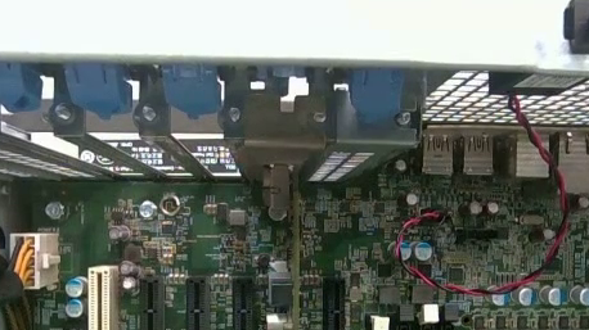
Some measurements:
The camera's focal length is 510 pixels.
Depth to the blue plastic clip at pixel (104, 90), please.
about 10.9cm
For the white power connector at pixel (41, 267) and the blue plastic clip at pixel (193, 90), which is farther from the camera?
the white power connector
